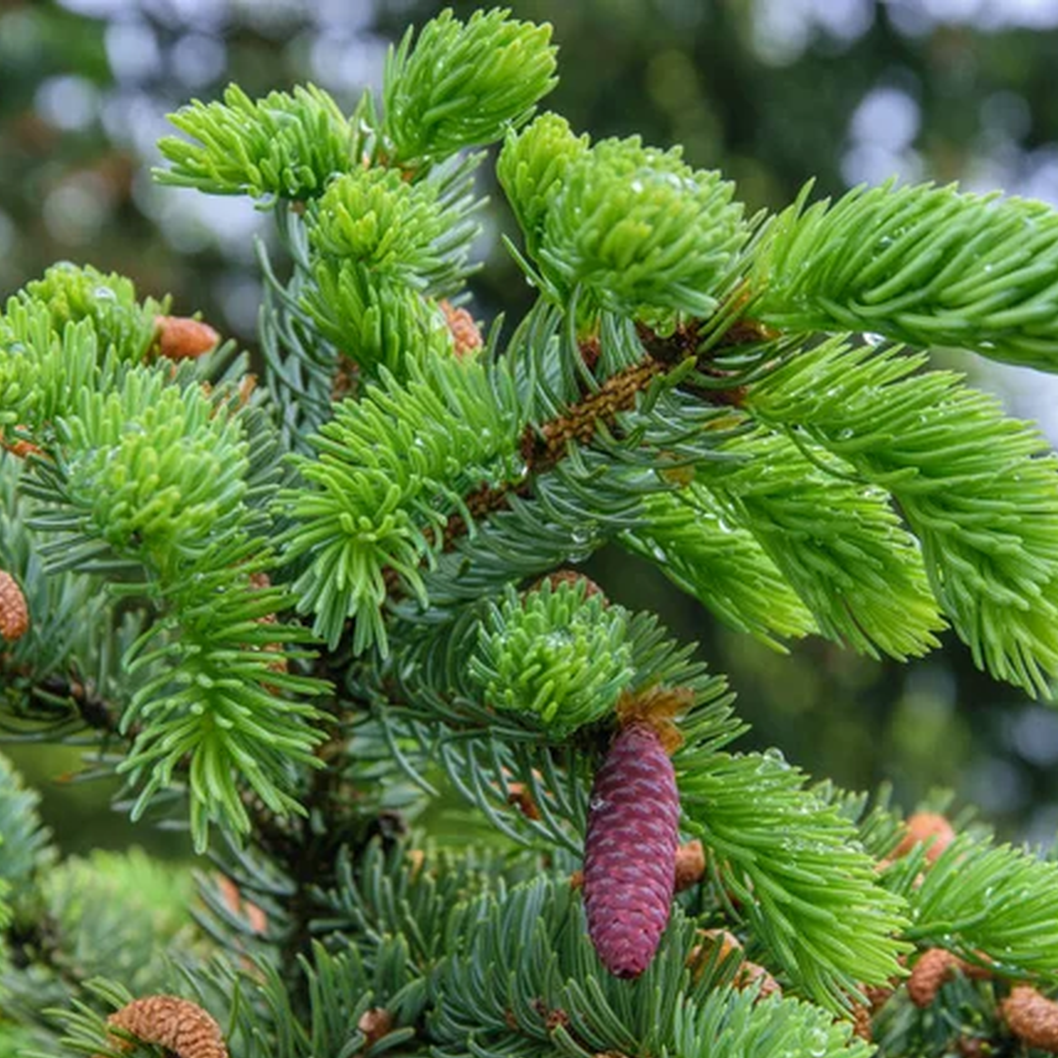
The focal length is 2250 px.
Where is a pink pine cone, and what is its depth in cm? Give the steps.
Position in the image: (631, 851)
Endpoints: (624, 975), (641, 723)
Size in pixels = √((641 − 624)² + (975 − 723)²) = 253 px
Physical size ≈ 4.4 cm
Depth = focal length × physical size ÷ size in pixels = 2250 × 4.4 ÷ 253 = 39.1 cm
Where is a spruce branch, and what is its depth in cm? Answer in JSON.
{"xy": [980, 278], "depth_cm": 35.9}
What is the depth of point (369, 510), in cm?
39.0
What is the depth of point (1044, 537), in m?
0.392
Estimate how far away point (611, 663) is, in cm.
39.8
